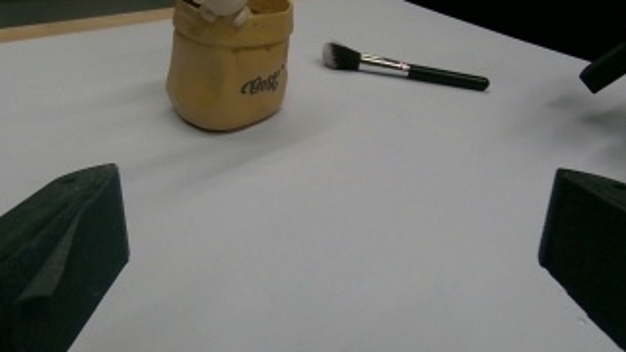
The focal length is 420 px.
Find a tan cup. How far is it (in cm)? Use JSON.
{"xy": [228, 61], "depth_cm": 25.5}
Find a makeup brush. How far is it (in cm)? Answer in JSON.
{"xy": [343, 57], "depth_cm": 38.3}
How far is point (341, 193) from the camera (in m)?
0.24
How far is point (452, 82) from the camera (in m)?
0.38
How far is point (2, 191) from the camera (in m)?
0.22
